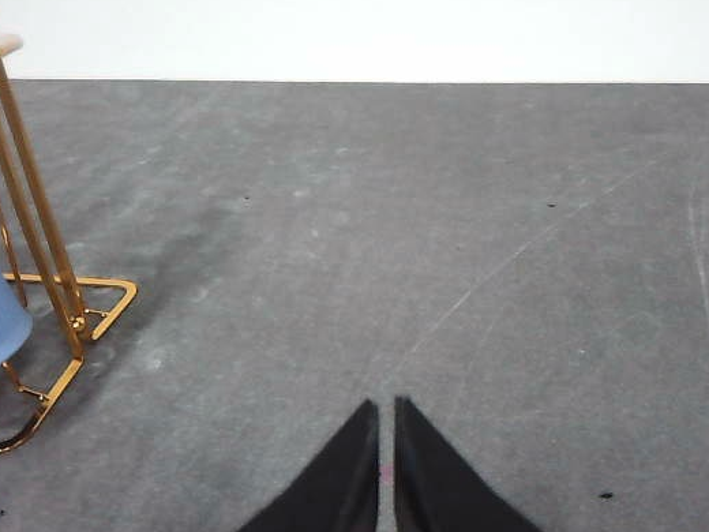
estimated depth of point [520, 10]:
0.628 meters.
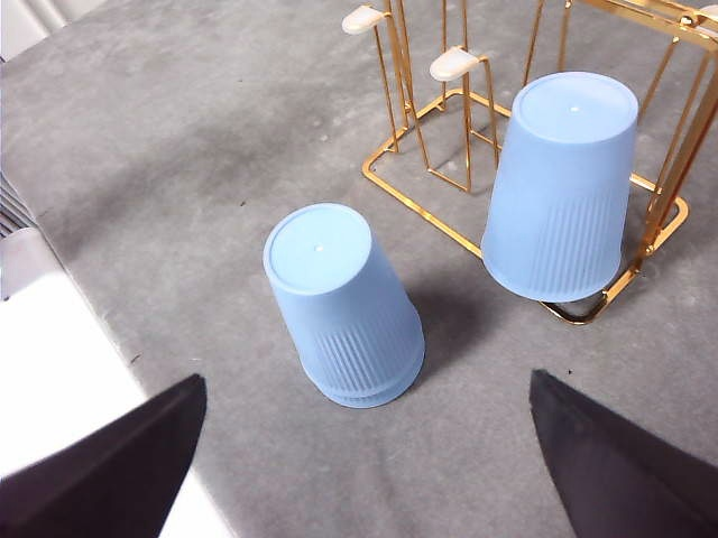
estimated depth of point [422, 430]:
0.316 meters.
